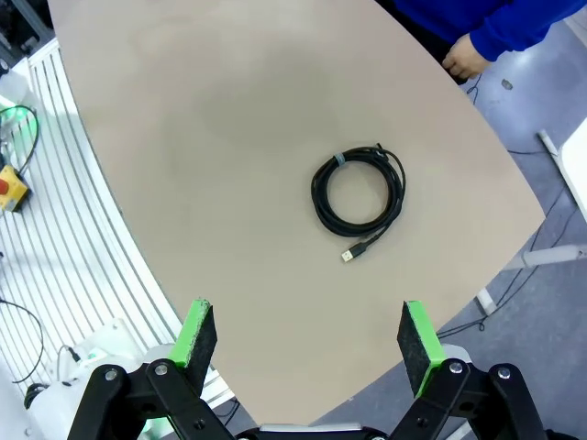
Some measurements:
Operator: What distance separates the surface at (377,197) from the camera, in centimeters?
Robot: 47.4 centimeters
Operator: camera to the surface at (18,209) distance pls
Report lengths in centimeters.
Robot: 58.4 centimeters
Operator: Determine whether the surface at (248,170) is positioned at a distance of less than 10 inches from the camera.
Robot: No
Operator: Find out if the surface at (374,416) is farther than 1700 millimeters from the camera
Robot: No
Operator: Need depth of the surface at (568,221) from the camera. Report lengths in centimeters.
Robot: 143.1 centimeters
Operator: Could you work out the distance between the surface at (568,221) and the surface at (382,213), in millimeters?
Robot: 1729 millimeters
